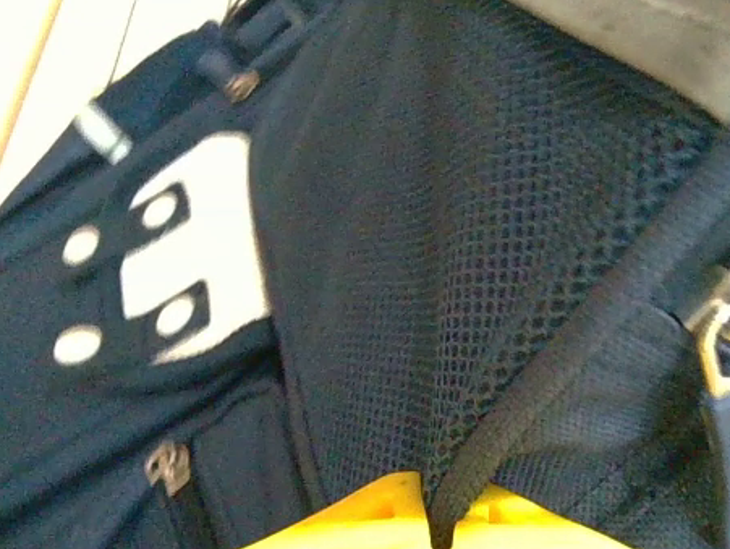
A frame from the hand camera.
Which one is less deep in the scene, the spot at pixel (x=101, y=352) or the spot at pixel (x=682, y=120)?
The spot at pixel (x=682, y=120).
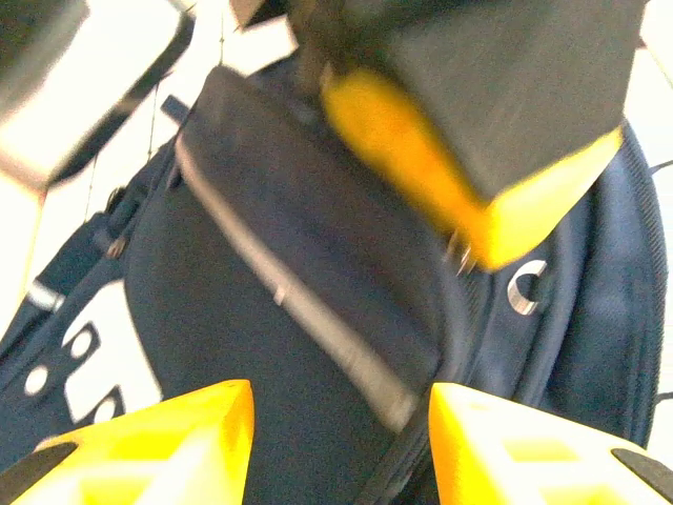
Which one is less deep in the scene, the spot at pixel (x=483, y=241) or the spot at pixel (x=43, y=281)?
The spot at pixel (x=483, y=241).
